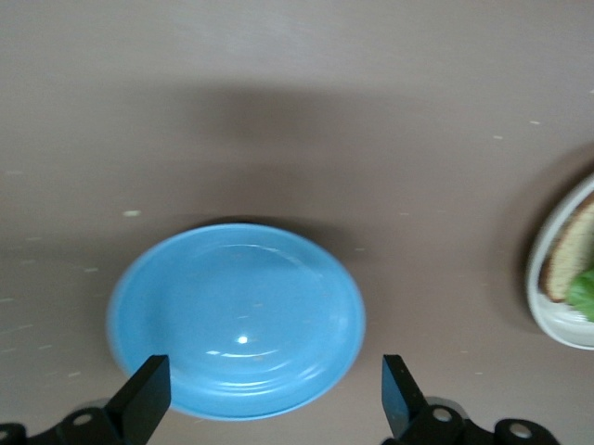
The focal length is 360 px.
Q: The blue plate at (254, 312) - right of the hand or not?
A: No.
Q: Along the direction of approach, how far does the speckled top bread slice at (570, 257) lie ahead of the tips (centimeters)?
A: 13.7 centimeters.
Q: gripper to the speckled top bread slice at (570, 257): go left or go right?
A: Right.
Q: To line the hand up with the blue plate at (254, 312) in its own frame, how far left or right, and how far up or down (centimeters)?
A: 2.9 centimeters left, then 2.5 centimeters down.
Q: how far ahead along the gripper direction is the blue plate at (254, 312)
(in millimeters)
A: 143 millimeters.
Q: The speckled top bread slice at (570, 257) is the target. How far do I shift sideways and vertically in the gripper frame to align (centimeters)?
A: 23.6 centimeters right, then 2.5 centimeters up.
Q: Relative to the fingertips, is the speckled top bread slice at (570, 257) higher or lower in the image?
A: Higher.
